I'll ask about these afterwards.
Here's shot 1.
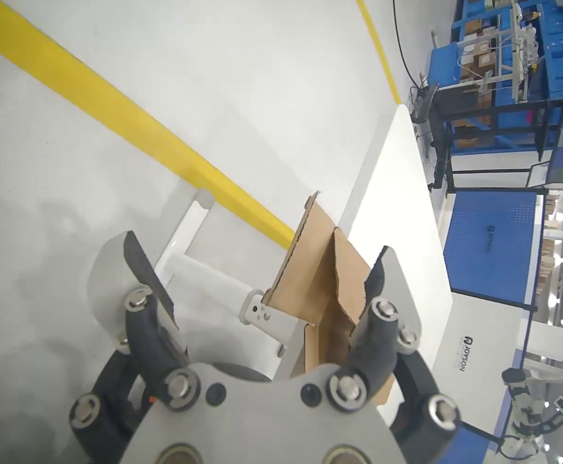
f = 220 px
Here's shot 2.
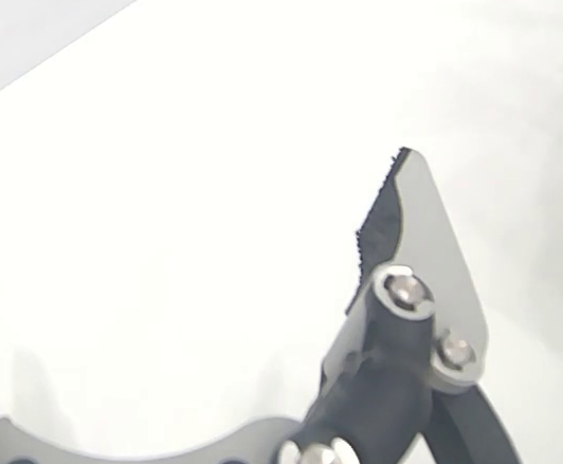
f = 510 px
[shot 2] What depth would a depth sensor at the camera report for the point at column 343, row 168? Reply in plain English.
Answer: Estimated at 34.2 cm.
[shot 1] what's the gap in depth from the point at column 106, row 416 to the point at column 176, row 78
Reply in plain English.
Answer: Roughly 57.0 cm.
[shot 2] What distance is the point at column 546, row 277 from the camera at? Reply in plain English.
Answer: Estimated at 34.4 cm.
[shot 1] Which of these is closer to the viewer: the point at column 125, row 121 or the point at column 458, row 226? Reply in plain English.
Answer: Should be the point at column 125, row 121.
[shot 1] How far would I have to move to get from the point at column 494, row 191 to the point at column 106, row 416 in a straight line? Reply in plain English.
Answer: I get 431.2 cm.
